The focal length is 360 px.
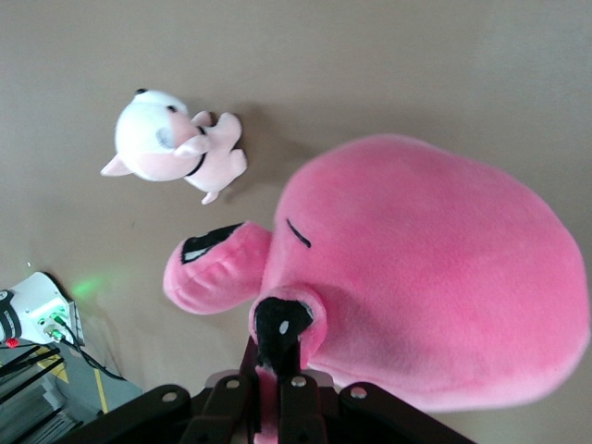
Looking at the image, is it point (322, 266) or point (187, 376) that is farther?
point (187, 376)

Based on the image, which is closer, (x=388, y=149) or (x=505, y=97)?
(x=388, y=149)

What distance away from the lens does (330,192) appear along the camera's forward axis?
0.658 feet

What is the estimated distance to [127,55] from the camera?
1.966ft

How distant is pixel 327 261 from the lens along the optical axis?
18.3cm

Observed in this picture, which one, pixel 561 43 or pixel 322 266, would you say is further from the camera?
pixel 561 43

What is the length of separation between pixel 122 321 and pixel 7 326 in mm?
282

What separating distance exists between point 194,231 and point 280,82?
32.2 centimetres

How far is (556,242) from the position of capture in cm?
19.1

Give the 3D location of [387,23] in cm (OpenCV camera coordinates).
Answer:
(10.1, -22.8, 40.6)

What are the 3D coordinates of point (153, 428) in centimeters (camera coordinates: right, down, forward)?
(-4.1, 5.8, 10.0)

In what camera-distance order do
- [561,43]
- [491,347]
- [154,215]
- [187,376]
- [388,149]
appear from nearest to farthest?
[491,347]
[388,149]
[561,43]
[154,215]
[187,376]

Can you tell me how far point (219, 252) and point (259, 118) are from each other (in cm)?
38.3

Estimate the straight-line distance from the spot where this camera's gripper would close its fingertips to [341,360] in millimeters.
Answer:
35

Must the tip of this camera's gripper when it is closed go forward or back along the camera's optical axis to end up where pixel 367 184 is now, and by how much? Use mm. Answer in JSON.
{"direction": "forward", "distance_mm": 41}

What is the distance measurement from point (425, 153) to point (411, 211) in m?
0.053

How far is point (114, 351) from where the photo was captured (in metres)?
0.981

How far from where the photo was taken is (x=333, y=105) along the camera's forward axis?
467mm

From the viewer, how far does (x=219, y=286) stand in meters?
0.178

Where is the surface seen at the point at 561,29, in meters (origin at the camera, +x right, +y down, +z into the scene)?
(0.252, -0.186, 0.340)

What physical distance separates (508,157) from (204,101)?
1.410 feet

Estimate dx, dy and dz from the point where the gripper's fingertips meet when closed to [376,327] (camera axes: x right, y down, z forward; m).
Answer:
(0.049, -0.009, 0.011)

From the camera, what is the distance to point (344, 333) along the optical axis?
0.572ft

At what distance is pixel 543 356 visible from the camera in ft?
0.564

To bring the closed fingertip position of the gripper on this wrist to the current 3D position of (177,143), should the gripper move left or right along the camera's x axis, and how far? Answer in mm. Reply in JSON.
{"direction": "left", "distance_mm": 134}

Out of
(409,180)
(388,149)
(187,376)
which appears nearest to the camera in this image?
(409,180)

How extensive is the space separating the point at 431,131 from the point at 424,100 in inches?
1.47
